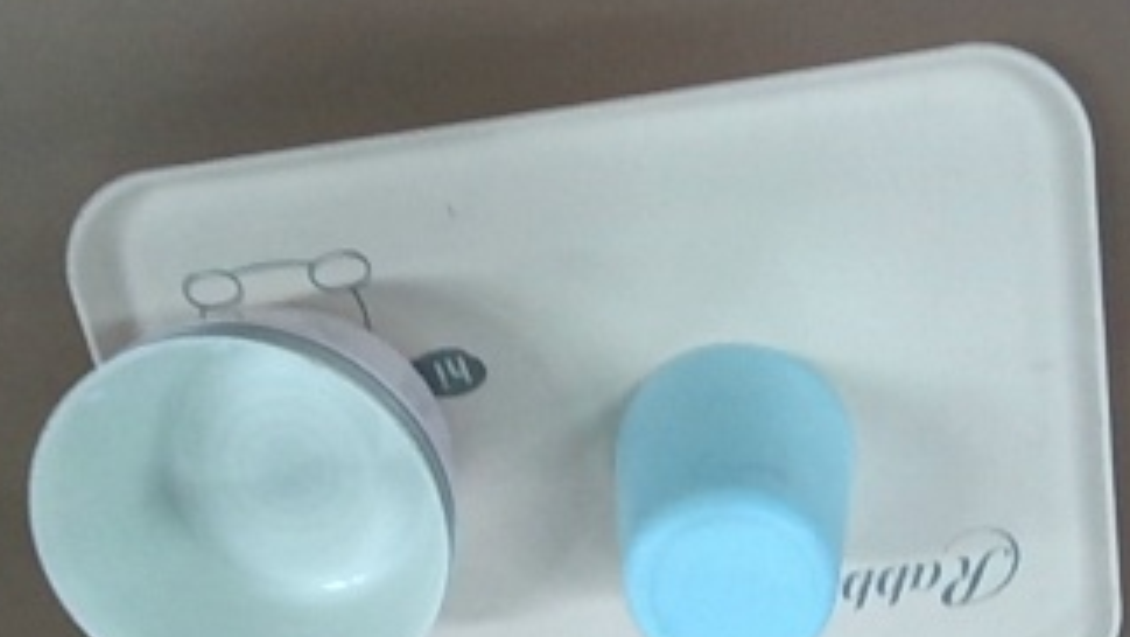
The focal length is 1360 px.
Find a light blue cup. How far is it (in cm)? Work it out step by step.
Location: (732, 456)
Opposite edges: (620, 509), (848, 509)
Apparent span = 848 - 620 = 228 px
True span: about 6.2 cm
Depth = focal length * true span / apparent span = 1360 * 6.2 / 228 = 37.0 cm
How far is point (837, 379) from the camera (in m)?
0.419
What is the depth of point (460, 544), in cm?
44.4
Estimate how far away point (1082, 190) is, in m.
0.393
